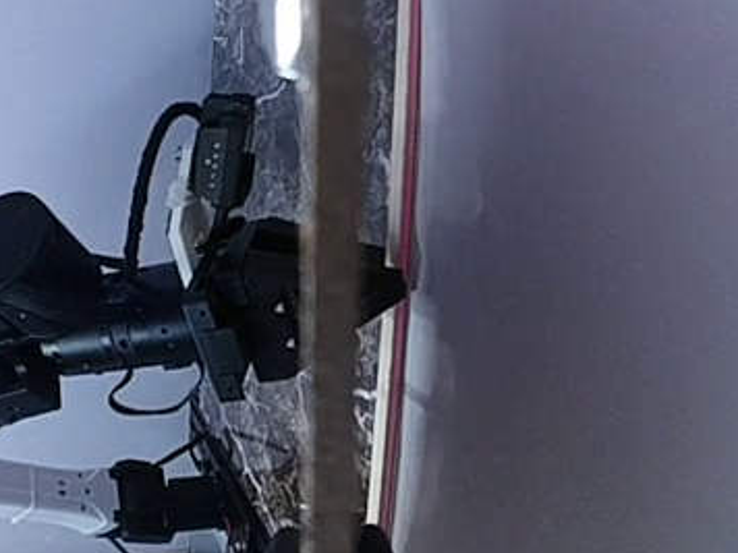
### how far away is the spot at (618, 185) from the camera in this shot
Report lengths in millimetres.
around 249 millimetres

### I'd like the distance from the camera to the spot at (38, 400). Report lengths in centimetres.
around 37.6 centimetres

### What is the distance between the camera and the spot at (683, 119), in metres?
around 0.219 metres

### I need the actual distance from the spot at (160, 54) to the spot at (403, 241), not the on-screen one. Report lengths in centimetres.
around 55.1 centimetres

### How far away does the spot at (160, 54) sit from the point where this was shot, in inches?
around 31.8 inches

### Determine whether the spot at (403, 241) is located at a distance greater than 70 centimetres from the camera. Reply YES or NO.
NO

